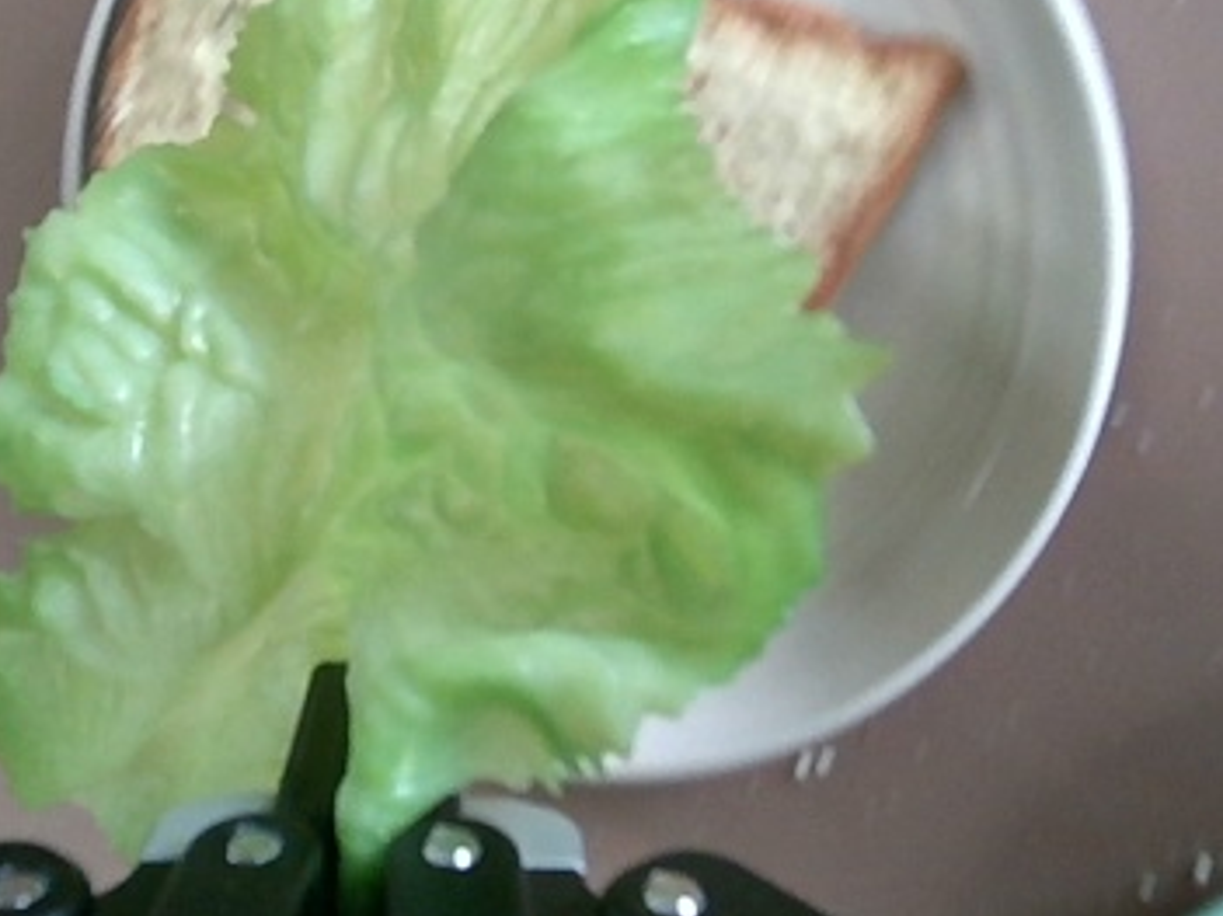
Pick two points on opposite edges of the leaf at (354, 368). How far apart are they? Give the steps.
Real size ≈ 9.7 cm
Edges: (230, 79), (533, 783)
Size in the image = √((533 − 230)² + (783 − 79)²) = 766 px
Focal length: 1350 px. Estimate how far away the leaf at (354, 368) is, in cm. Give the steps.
Depth = focal length × real size ÷ size in the image = 1350 × 9.7 ÷ 766 = 17.1 cm
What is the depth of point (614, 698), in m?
0.159
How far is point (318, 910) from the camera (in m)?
0.116
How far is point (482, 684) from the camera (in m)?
0.161
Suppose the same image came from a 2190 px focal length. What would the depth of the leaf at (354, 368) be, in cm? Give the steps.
Depth = focal length × real size ÷ size in the image = 2190 × 9.7 ÷ 766 = 27.7 cm
